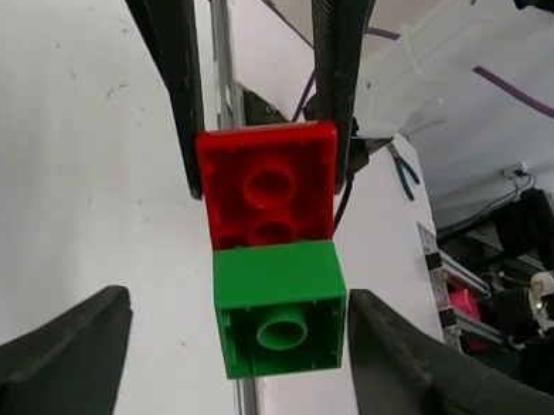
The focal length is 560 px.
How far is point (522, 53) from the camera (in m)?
1.046
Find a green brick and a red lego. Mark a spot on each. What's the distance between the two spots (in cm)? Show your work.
Green brick: at (281, 295), depth ≈ 13.1 cm
Red lego: at (268, 174), depth ≈ 13.2 cm
Gap across the image ≈ 2.9 cm
Depth gap = 13.2 − 13.1 = 0.1 cm
Total distance = √(gap across the image² + depth gap²) = √(2.9² + 0.1²) = 2.9 cm
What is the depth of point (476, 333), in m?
1.014
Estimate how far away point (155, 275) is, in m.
0.458
